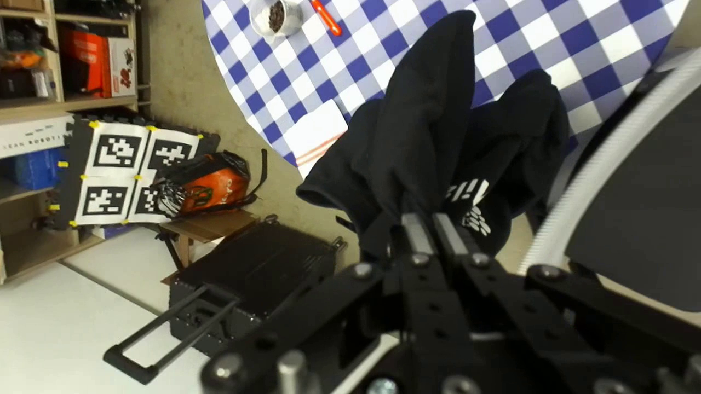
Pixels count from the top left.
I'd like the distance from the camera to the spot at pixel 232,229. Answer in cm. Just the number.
182.7

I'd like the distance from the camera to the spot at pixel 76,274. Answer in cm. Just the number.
182.0

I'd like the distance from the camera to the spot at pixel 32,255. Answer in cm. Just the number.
182.1

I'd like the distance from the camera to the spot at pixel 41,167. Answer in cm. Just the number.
154.5

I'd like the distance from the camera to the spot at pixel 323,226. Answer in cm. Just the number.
184.3

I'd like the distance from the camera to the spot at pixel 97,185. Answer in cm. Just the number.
173.1

